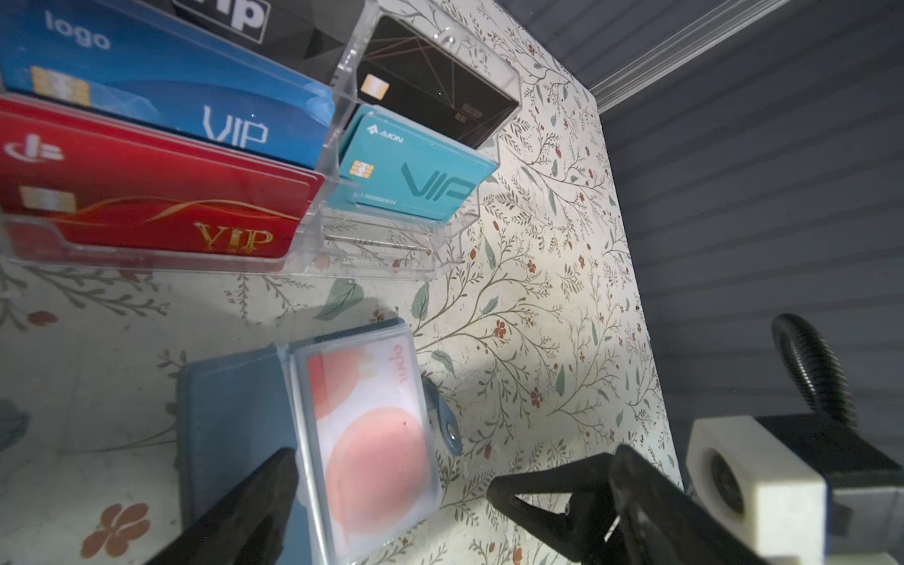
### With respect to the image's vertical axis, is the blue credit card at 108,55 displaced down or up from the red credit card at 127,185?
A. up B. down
A.

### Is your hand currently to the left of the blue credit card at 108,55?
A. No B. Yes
A.

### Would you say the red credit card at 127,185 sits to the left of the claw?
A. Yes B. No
A.

